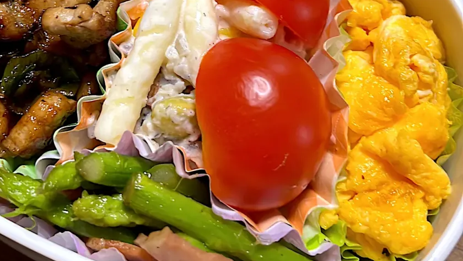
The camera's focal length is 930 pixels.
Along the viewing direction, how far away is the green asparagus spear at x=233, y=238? roughly 20.6 centimetres
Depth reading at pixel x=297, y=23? roughly 22.3 centimetres
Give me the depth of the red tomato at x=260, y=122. roughly 20.3 centimetres
